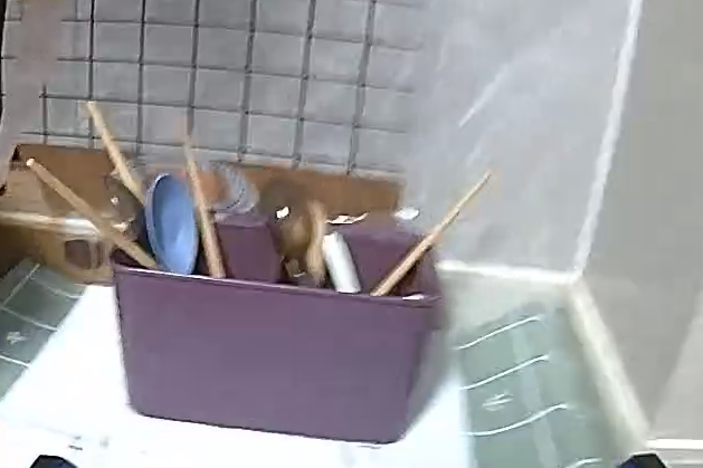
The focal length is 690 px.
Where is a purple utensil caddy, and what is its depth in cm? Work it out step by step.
Pixel: (243, 349)
Endpoints: (117, 308), (427, 345)
Span in pixels = sqrt((427 - 117)^2 + (345 - 308)^2) = 312 px
True span: about 17.9 cm
Distance = focal length * true span / span in pixels = 690 * 17.9 / 312 = 39.6 cm
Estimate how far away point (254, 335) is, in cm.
38.0
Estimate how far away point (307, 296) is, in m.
0.367
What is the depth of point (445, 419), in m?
0.441
